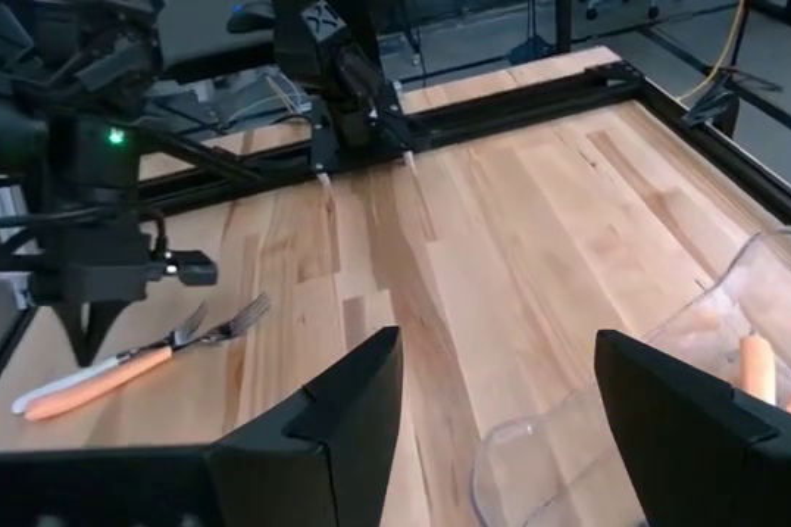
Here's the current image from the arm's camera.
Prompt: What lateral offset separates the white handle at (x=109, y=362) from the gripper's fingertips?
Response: left 32.5cm

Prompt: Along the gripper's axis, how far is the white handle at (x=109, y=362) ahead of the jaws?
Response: approximately 26.0cm

